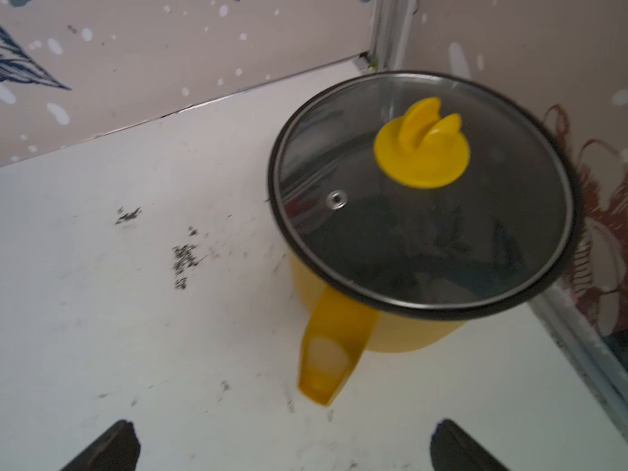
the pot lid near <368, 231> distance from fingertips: 0.10 metres.
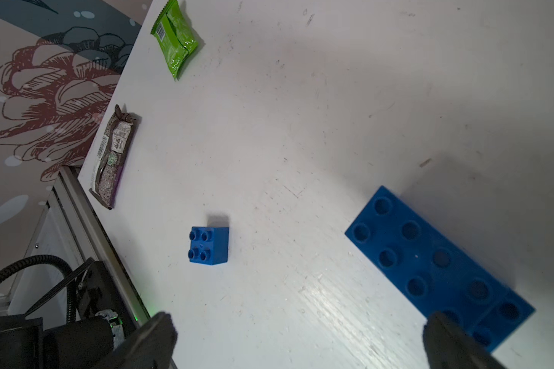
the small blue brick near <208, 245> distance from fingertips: 0.17 metres.
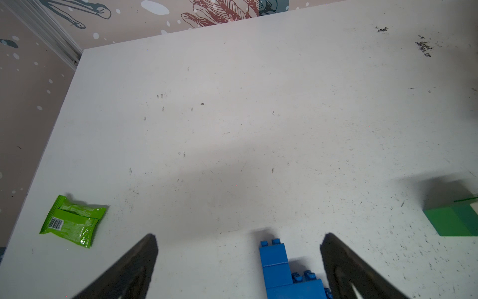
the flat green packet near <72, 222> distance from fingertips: 0.30 metres.
